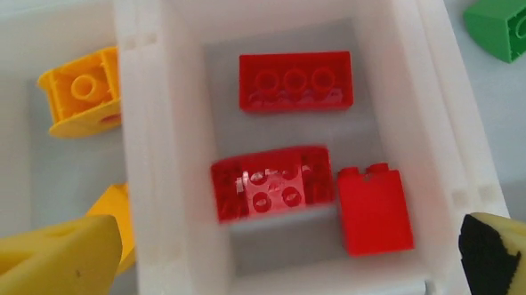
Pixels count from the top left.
(1) If the photo were flipped horizontally, which side would the red lego at (376,227) be on, left or right? Return JSON.
Solution: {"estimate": "left"}
(2) Printed on a clear overhead transparency and flipped over, which side of the block at (507,20) would the small orange-yellow studded plastic brick at (82,89) show up on, left or right? Return JSON.
Solution: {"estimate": "right"}
(3) Suppose I rotate this shot 90° counterclockwise to make it portrait. Will the red lego at (376,227) sit higher or lower in the frame than the block at (507,20)? Return JSON.
Solution: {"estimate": "lower"}
(4) If you kept only the pixel columns with index above width / 2, would the small orange-yellow studded plastic brick at (82,89) still be visible? Return JSON.
Solution: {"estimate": "no"}
(5) Calling sorted(objects, key=lambda o: o.y) on pixel coordinates with y pointing down, which is last, the red lego at (376,227) or the block at (507,20)? Return JSON.
Solution: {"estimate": "the red lego"}
